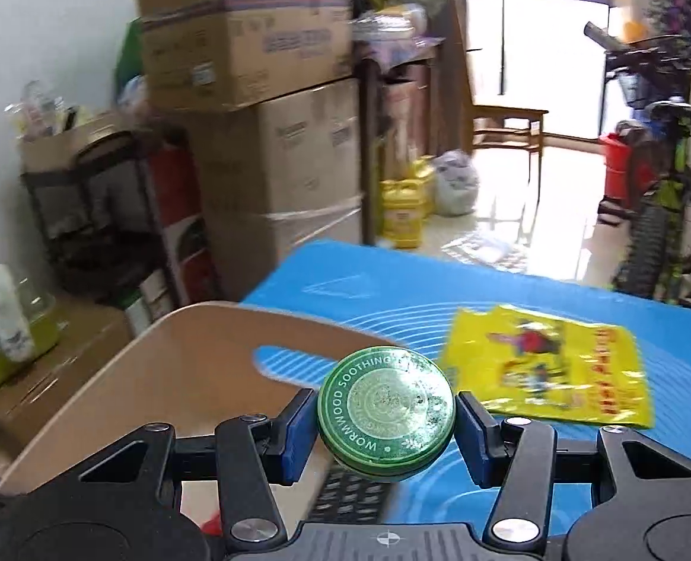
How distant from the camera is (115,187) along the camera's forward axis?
1.058 metres

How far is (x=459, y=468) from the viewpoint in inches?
12.25

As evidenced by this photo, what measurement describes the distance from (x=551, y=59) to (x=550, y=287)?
2792 millimetres

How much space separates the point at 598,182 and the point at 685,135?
164.5cm

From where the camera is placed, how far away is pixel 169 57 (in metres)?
0.789

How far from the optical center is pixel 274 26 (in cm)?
81.0

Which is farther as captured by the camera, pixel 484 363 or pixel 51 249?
pixel 51 249

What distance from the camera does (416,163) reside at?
1.668 m

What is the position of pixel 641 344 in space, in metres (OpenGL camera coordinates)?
(0.318, -0.067, -0.398)

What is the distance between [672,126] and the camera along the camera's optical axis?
0.668 meters

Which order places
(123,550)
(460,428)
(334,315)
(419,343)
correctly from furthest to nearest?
(334,315) → (419,343) → (460,428) → (123,550)

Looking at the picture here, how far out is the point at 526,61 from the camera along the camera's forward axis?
2614 mm

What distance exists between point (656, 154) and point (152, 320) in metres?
1.577

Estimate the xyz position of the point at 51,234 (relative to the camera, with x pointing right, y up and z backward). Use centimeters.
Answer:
(-81.9, 13.5, -102.7)

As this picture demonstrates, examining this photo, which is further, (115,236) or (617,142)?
(617,142)

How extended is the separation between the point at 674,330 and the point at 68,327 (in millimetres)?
1173

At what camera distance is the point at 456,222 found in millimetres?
1754

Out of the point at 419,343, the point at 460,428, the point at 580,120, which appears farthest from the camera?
the point at 580,120

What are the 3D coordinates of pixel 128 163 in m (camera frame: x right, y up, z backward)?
(-0.537, 0.289, -0.970)

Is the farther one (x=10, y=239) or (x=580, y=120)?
(x=580, y=120)

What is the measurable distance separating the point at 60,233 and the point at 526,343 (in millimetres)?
1166

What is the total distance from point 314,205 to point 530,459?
106.6 centimetres

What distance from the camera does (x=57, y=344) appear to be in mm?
858
